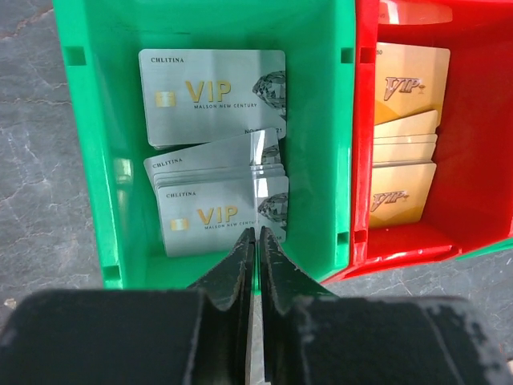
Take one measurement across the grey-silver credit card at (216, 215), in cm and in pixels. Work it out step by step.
Physical size ≈ 8.5 cm
Edge pixels: (161, 222), (287, 208)
Apparent size = √((287 − 161)² + (222 − 208)²) = 127 px
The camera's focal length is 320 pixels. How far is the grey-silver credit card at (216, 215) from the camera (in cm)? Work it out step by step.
Depth = focal length × physical size ÷ apparent size = 320 × 8.5 ÷ 127 = 21.4 cm
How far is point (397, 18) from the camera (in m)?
0.18
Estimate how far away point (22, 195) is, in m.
0.19
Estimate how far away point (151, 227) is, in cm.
20.7
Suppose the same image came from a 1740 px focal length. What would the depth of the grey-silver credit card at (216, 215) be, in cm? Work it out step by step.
Depth = focal length × physical size ÷ apparent size = 1740 × 8.5 ÷ 127 = 116.5 cm
